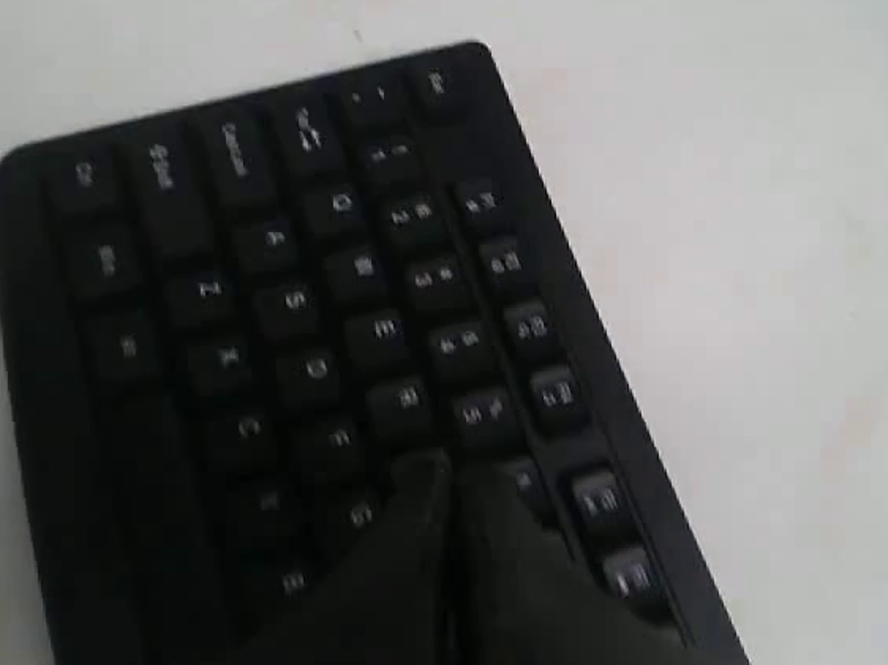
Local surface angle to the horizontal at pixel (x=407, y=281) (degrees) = 9 degrees
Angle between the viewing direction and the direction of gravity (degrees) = 19 degrees
